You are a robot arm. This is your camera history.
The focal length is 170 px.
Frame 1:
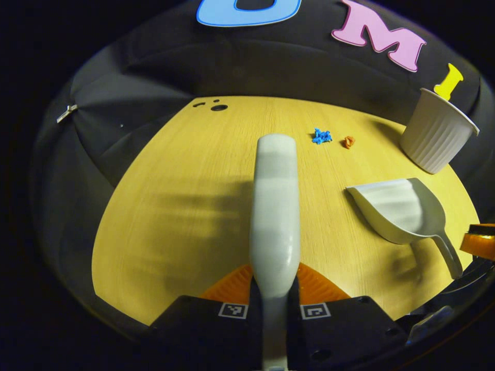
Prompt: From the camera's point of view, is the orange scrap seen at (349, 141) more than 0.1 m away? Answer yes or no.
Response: yes

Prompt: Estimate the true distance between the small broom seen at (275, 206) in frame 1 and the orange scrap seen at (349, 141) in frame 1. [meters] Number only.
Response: 0.327

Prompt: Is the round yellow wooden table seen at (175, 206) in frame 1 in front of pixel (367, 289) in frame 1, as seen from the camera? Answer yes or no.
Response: no

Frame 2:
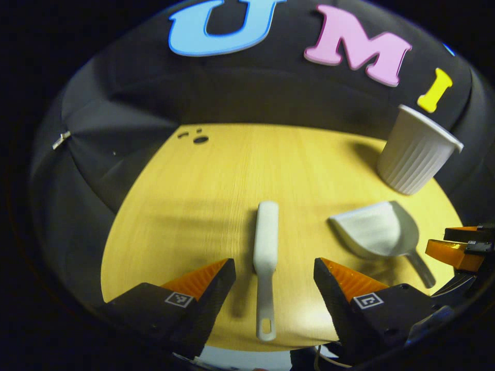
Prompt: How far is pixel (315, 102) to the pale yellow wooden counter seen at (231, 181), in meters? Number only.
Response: 0.422

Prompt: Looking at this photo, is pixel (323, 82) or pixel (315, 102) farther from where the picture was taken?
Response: pixel (315, 102)

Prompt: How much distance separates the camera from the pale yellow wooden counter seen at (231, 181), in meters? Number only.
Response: 0.388

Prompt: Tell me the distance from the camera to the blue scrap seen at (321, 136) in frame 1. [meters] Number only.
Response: 0.334

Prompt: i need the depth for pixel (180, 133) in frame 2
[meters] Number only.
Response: 0.601

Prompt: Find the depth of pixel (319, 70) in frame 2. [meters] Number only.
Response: 0.360

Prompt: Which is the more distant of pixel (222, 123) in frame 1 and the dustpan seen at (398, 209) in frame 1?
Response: pixel (222, 123) in frame 1

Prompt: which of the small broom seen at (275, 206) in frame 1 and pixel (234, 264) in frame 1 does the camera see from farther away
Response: pixel (234, 264) in frame 1

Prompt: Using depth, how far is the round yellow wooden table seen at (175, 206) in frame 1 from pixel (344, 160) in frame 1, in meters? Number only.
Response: 0.337

